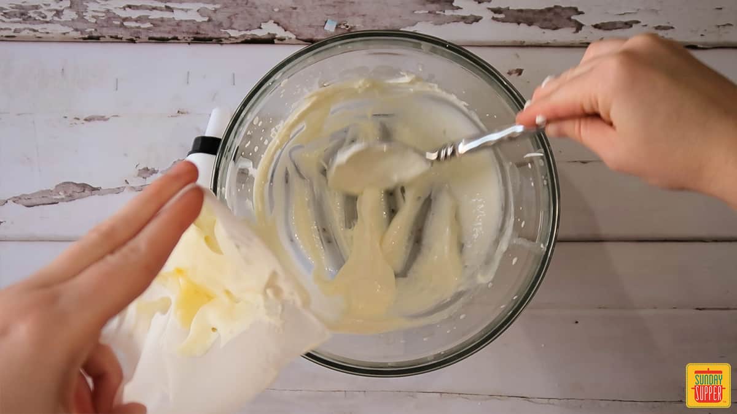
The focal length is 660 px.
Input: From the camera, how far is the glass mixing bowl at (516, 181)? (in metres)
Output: 0.488m
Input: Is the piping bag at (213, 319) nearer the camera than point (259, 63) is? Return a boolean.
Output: True
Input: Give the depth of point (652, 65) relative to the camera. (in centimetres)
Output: 38.8cm
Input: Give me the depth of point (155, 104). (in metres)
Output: 0.552m
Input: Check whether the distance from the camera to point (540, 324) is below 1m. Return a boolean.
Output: True
